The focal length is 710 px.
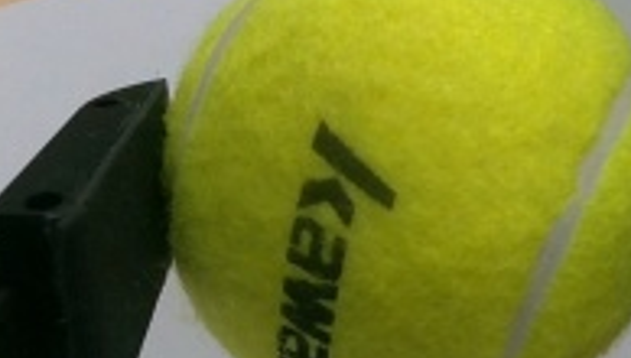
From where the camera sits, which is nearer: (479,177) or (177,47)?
(479,177)

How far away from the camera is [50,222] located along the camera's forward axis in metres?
0.074

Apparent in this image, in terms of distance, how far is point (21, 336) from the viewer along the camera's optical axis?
0.261ft

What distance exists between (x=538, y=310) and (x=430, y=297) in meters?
0.013

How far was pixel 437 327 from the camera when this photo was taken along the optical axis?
0.263 feet

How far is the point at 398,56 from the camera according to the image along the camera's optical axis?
0.077m

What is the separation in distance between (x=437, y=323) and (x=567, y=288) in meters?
0.015

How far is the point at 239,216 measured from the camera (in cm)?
8.7

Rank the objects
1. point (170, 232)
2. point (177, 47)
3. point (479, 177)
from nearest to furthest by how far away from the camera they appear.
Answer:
point (479, 177), point (170, 232), point (177, 47)

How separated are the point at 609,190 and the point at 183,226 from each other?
54 mm

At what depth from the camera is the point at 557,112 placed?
77mm

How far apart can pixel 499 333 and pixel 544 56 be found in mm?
32

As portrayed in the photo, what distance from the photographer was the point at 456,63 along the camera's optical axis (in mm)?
76

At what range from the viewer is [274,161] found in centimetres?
8.2

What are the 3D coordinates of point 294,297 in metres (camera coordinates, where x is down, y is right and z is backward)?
(0.014, -0.002, -0.086)

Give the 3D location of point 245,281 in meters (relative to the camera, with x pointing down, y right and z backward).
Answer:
(0.013, -0.009, -0.089)

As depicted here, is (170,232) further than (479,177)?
Yes

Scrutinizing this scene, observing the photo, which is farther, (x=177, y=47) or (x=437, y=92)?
(x=177, y=47)

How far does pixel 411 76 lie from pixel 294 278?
2.8 cm

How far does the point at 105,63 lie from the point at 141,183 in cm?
27.9

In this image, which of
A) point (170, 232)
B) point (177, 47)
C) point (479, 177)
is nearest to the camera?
point (479, 177)

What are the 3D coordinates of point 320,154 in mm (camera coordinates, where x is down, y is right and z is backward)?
(-3, 1, -79)

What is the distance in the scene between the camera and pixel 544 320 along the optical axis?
3.15 inches
